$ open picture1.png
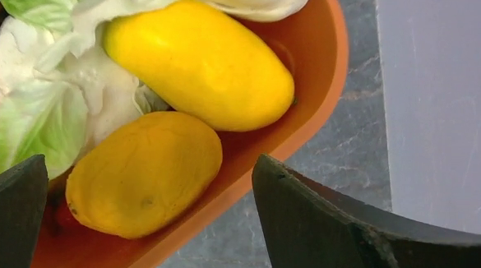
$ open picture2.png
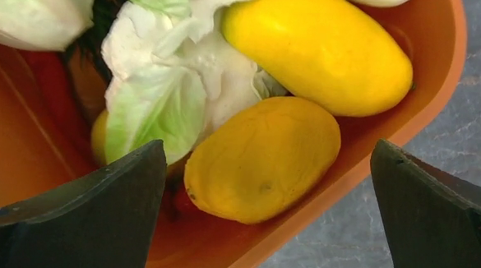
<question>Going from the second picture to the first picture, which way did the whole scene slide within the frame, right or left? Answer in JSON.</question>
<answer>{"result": "left"}</answer>
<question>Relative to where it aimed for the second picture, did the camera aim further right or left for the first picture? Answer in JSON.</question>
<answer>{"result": "right"}</answer>
